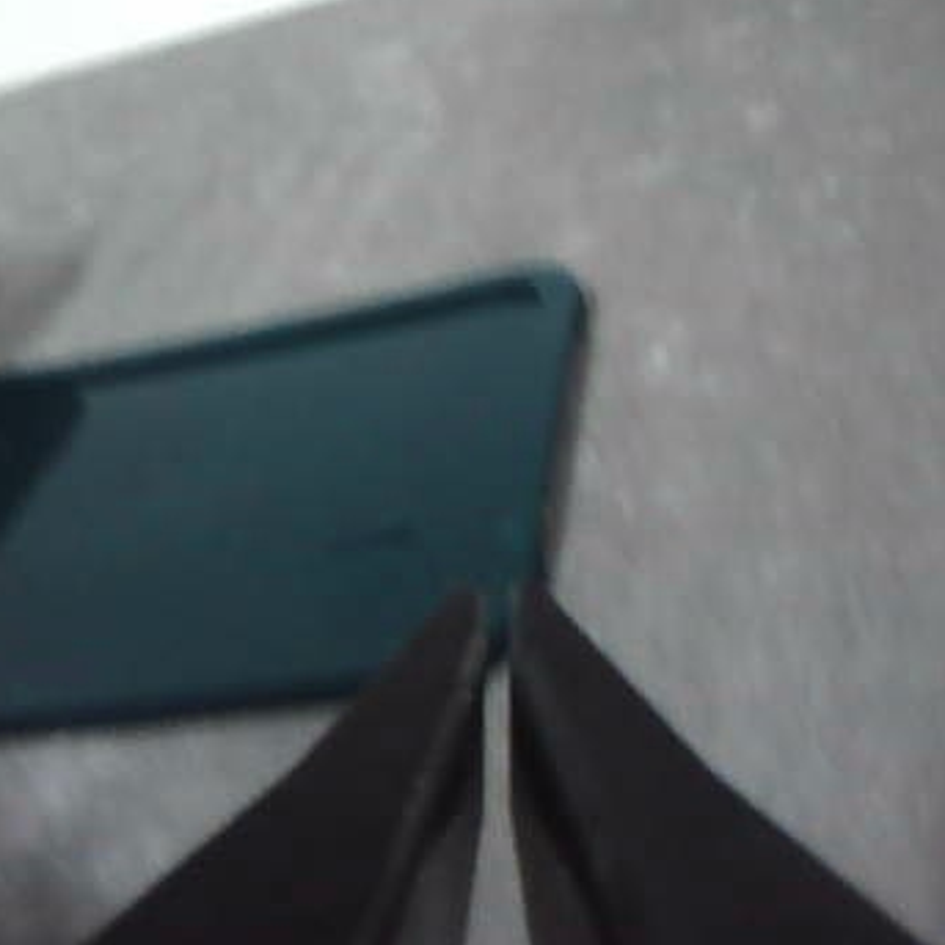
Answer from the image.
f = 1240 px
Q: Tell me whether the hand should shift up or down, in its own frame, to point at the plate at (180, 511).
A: Down.
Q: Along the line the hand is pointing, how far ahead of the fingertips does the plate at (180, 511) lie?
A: 0.221 meters.
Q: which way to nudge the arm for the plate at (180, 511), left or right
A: Left.
